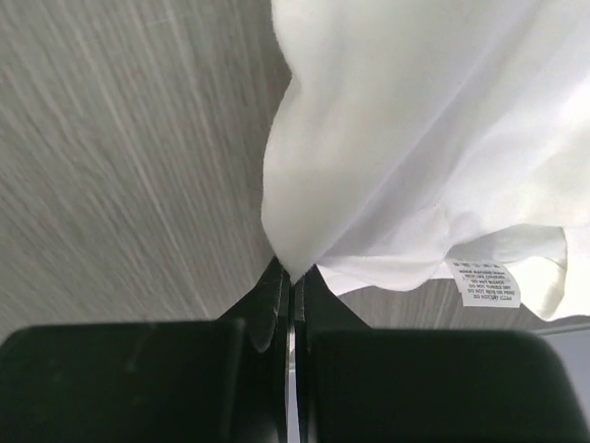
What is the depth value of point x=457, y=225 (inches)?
That's 6.6 inches.

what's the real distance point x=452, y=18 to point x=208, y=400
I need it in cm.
Somewhere around 12.0 centimeters.

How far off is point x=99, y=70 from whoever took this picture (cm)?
I'd estimate 12.2 centimeters.

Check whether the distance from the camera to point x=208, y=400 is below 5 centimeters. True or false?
true

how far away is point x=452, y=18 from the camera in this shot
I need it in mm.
Close to 112 millimeters.

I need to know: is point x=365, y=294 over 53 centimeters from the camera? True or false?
false

